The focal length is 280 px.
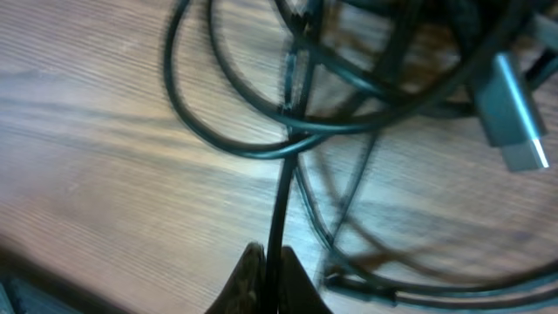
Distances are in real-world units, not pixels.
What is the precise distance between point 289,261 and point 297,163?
60mm

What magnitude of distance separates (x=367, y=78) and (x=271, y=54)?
4.0 centimetres

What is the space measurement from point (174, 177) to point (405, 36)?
0.134 metres

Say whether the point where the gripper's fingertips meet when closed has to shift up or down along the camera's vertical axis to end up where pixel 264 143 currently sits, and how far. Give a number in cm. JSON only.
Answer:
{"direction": "up", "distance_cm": 4.1}

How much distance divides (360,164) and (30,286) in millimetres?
354

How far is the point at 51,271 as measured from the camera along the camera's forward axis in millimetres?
273

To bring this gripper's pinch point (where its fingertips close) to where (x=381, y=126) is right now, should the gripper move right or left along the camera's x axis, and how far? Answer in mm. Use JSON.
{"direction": "right", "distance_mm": 39}

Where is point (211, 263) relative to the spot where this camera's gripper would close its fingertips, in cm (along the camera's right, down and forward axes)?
(-4.3, 3.6, 9.1)

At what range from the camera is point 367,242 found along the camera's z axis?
5.45 inches

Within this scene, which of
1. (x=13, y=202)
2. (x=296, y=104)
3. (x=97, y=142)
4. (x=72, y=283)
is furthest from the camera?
(x=72, y=283)

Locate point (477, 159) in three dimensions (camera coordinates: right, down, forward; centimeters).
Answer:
(7.6, 0.1, 10.6)

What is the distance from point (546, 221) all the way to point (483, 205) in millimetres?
22

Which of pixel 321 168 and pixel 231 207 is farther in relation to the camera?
pixel 231 207

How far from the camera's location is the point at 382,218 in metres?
0.130

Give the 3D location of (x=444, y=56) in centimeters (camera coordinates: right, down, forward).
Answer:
(5.8, -3.4, 9.6)

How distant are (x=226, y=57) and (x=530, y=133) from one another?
11.3 centimetres

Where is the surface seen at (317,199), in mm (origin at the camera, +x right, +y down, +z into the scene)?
(20, 21, 137)

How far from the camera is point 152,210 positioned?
0.183m

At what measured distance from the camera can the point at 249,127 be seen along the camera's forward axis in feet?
0.437

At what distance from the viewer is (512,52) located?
83mm

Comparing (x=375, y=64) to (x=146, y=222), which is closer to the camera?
(x=375, y=64)

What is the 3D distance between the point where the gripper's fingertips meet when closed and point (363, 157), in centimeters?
5.7

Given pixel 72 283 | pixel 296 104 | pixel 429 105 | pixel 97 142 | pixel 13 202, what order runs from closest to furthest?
1. pixel 429 105
2. pixel 296 104
3. pixel 97 142
4. pixel 13 202
5. pixel 72 283

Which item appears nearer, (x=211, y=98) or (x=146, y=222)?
(x=211, y=98)

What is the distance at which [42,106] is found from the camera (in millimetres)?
176

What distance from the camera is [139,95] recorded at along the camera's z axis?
147 mm

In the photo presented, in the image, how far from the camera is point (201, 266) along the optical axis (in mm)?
190
